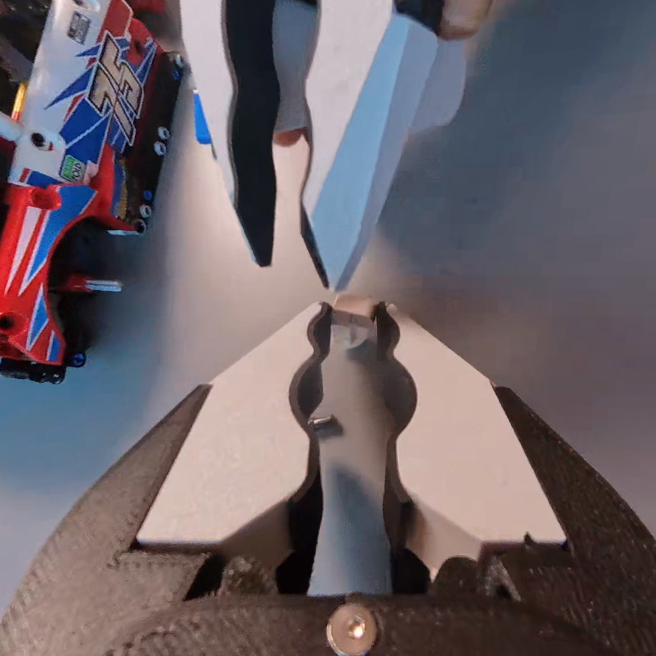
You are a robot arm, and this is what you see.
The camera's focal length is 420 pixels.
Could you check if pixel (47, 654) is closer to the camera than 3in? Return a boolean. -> True
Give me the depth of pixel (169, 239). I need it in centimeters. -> 20.1cm
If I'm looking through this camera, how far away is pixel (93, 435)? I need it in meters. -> 0.189m
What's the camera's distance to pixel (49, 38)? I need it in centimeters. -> 17.8cm
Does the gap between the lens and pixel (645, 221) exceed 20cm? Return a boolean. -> False
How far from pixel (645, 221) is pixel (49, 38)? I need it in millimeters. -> 237mm
